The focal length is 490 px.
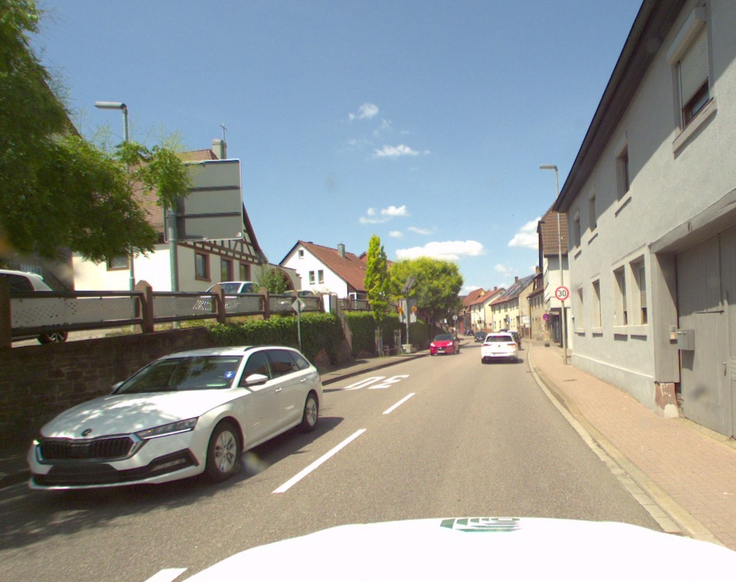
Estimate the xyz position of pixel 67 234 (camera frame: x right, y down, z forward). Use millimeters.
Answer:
(-3924, -704, 7779)

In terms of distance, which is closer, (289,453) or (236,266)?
(289,453)

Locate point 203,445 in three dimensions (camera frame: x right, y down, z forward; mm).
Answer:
(-1706, 1662, 5664)

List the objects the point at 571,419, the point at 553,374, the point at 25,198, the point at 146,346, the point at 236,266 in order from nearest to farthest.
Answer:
the point at 25,198 < the point at 571,419 < the point at 146,346 < the point at 553,374 < the point at 236,266

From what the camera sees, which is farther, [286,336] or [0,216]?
[286,336]

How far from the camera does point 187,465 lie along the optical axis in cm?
551

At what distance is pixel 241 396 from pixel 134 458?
124 centimetres

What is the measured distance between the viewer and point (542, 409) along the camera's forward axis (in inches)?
354

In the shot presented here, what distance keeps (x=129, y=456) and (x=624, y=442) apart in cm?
586

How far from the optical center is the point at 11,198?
7.07 meters

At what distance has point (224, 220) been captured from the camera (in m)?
13.3

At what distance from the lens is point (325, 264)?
51021mm

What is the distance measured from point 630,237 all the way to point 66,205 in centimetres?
920

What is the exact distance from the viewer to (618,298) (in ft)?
34.5

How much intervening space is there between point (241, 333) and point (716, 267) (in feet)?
39.7

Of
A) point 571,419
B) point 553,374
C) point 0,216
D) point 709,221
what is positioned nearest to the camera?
point 709,221

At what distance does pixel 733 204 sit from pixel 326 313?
19.6 meters

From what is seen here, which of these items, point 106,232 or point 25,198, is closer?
point 25,198

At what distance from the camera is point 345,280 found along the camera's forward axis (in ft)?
164

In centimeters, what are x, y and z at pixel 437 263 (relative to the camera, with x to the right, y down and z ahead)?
(720, -269, 4860)

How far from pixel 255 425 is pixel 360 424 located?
8.62 ft

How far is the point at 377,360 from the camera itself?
27.2m

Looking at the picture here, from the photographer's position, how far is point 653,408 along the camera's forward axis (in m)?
7.68
